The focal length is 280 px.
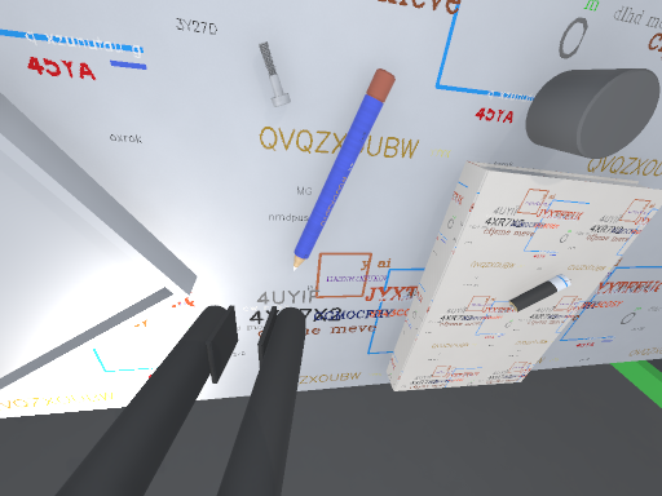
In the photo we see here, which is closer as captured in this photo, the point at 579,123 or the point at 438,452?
the point at 579,123

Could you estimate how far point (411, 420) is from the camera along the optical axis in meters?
0.502

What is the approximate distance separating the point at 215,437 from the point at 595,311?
55.0 centimetres

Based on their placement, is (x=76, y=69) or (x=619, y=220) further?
(x=619, y=220)

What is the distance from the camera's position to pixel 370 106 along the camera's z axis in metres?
0.146

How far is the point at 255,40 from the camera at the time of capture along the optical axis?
133 millimetres

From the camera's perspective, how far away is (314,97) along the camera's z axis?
0.491 feet

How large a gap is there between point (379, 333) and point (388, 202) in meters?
0.134

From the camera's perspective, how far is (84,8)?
11.9cm

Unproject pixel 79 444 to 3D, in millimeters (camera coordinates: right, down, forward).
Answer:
(-383, 300, 420)

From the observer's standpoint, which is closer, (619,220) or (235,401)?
(619,220)

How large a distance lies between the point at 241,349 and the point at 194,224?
124 millimetres

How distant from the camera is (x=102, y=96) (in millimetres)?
135

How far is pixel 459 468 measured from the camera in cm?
44.5

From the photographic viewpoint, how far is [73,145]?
144 millimetres

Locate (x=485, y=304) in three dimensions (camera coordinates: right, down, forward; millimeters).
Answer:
(127, 46, 227)

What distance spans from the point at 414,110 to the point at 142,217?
6.92 inches
